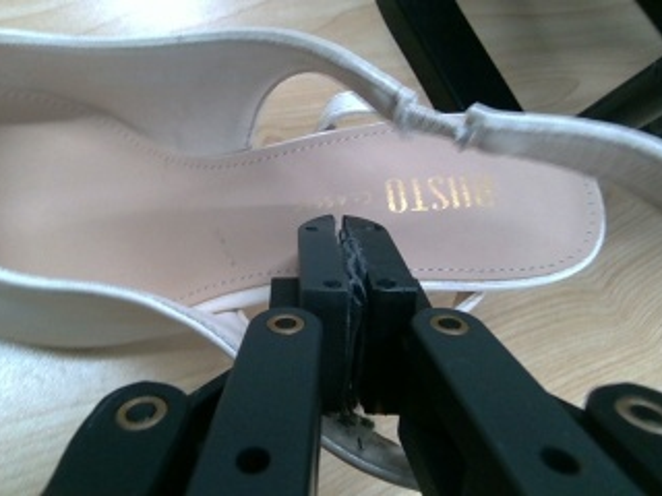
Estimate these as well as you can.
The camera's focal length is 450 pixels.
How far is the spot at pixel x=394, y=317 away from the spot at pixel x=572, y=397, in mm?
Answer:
about 148 mm
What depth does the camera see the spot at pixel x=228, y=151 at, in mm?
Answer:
about 157 mm
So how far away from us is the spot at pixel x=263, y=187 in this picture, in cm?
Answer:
about 15.4 cm
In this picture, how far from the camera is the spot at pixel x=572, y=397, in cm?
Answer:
about 19.3 cm
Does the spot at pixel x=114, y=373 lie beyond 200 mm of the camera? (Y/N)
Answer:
N
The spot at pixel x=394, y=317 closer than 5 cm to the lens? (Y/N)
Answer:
N
